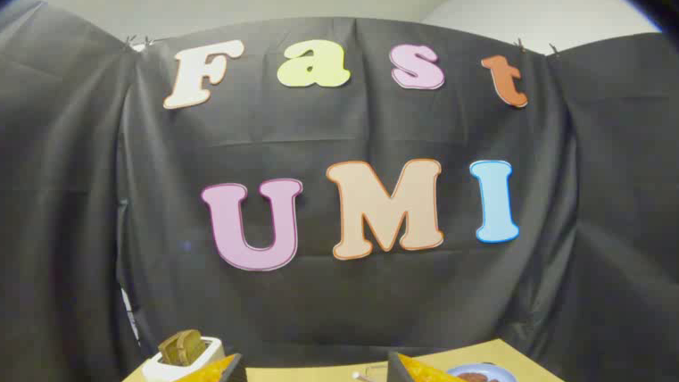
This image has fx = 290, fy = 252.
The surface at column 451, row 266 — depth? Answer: Somewhere near 840mm.
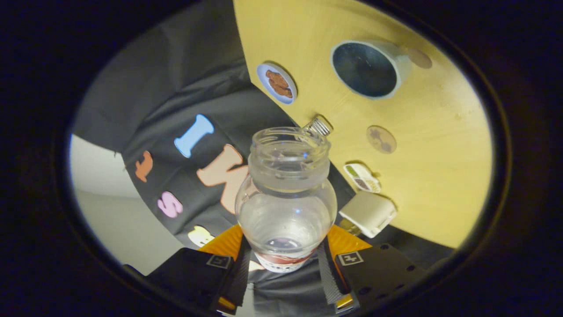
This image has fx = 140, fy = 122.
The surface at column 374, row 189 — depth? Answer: Somewhere near 444mm.
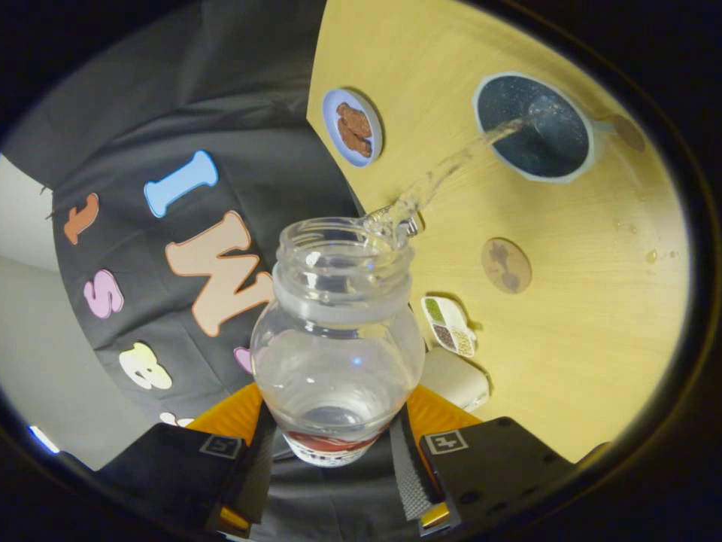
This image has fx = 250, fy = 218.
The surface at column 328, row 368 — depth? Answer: Somewhere near 76mm.
